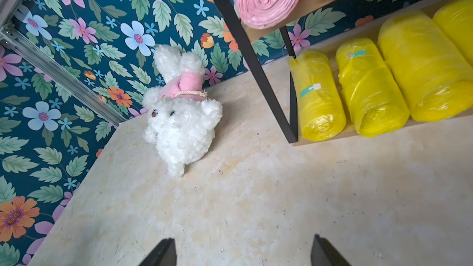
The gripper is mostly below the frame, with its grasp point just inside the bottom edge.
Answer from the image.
Q: How far from the tips of my gripper is the outermost yellow roll @ 442,86? No need to be exact.
A: Looks like 23 centimetres.
